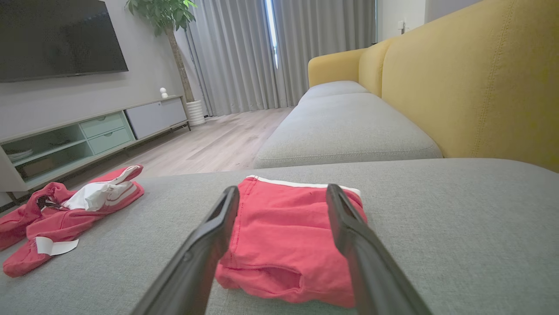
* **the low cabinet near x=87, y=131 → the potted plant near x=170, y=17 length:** 203 cm
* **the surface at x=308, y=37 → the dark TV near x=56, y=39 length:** 294 cm
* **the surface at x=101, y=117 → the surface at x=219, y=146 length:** 108 cm
